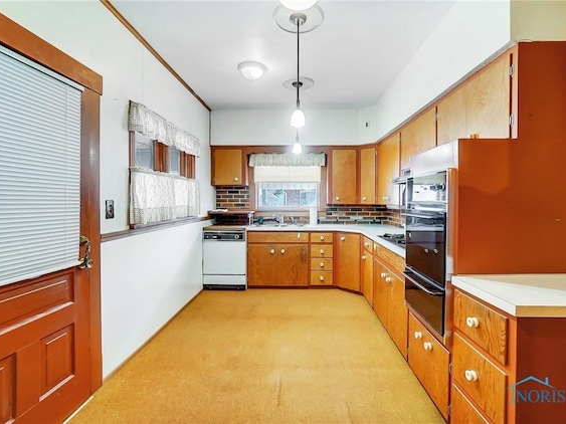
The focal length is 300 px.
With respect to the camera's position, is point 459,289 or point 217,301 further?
point 217,301

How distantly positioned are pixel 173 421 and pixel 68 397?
0.60 metres

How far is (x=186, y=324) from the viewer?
9.78 feet

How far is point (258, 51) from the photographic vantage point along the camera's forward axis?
105 inches

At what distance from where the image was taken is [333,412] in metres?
1.70

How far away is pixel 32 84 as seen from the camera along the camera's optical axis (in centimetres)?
146

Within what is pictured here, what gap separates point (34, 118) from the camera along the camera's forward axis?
1.47m

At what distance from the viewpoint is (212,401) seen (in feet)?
6.00

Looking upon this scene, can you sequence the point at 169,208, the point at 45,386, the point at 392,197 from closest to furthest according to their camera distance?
the point at 45,386, the point at 169,208, the point at 392,197

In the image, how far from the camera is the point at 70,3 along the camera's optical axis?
1.72m

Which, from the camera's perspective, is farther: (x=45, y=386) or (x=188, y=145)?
(x=188, y=145)

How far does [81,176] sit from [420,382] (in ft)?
8.04

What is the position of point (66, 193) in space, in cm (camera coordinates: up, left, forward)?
(10, 116, 166)

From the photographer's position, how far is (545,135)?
143 cm

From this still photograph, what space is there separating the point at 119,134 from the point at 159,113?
715 millimetres

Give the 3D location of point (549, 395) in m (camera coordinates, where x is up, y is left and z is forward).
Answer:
(-0.70, -1.02, 1.08)

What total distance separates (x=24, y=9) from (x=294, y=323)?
9.39 feet

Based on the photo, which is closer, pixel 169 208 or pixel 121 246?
pixel 121 246

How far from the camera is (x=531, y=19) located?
1.45 meters

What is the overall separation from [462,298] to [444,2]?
193 centimetres

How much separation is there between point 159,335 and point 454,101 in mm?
3088

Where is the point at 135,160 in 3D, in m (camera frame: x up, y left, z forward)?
(0.41, 1.16, 2.38)

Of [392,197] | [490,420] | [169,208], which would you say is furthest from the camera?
[392,197]
